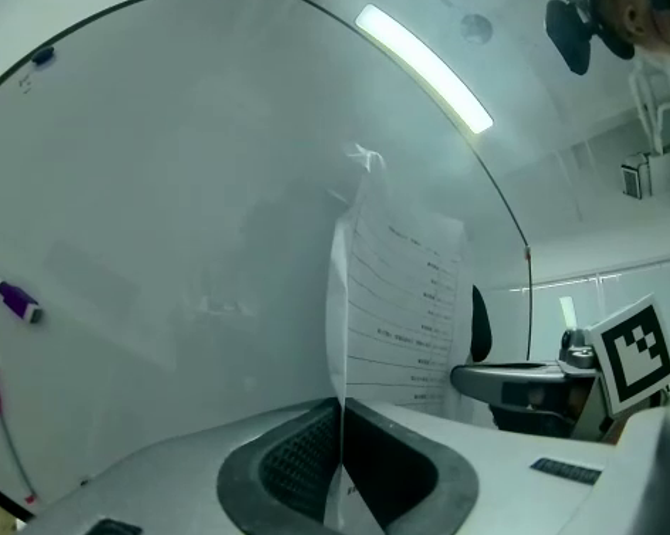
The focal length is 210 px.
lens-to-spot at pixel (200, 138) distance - 16.1 centimetres
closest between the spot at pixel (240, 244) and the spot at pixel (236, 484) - the spot at pixel (236, 484)
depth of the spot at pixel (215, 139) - 16.7 centimetres
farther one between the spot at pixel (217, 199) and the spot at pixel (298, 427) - the spot at pixel (217, 199)
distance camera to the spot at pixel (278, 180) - 18.9 centimetres
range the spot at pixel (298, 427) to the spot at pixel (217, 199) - 16.8 centimetres
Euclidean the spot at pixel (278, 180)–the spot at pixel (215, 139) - 7.0 centimetres
